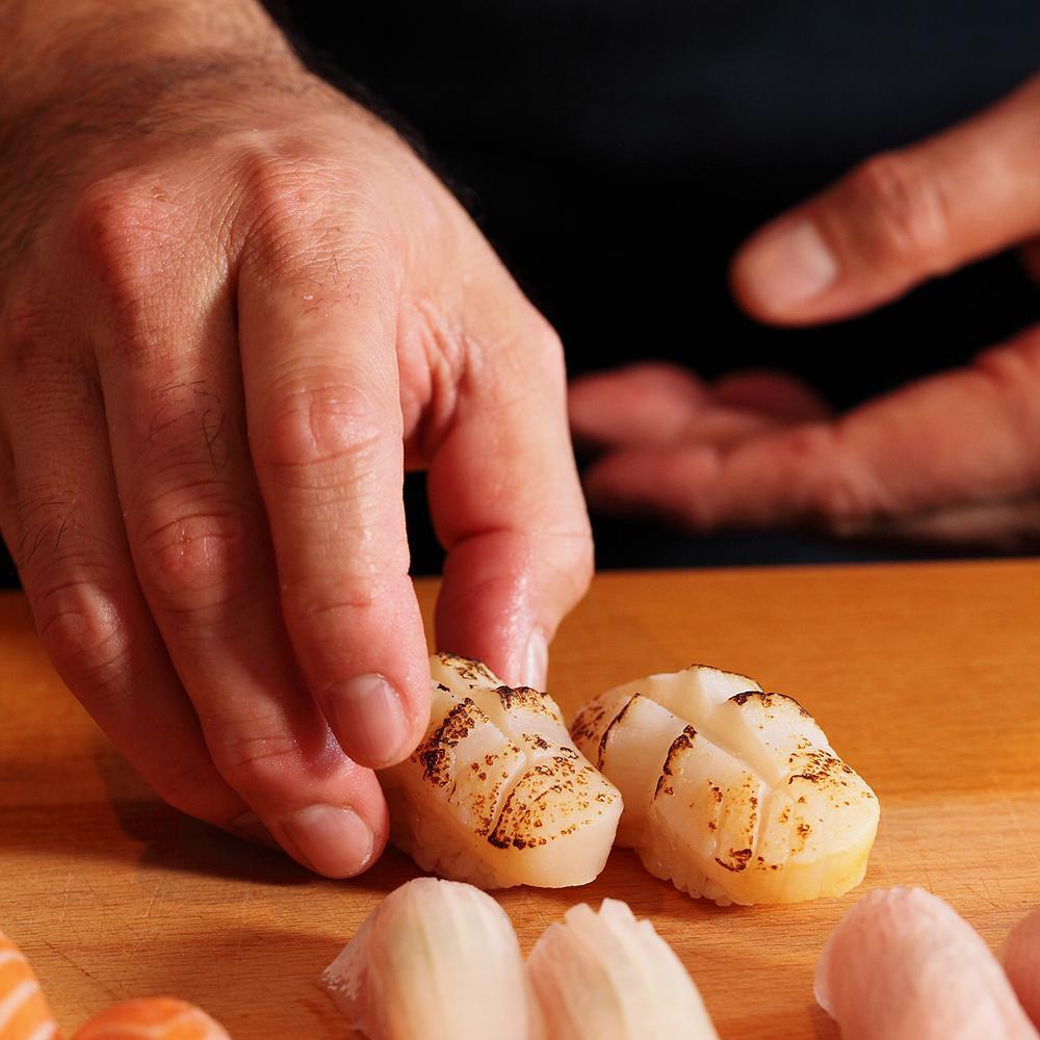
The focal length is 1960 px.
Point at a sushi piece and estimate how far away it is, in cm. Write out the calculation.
Location: (729, 787)
Edges: (590, 702), (864, 871)
Size in the image = sqrt((864 - 590)^2 + (871 - 702)^2) = 322 px
True size ≈ 4.9 cm
Distance = focal length * true size / size in the image = 1960 * 4.9 / 322 = 29.8 cm
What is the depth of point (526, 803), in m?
0.291
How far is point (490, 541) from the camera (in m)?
0.346
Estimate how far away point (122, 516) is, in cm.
30.6
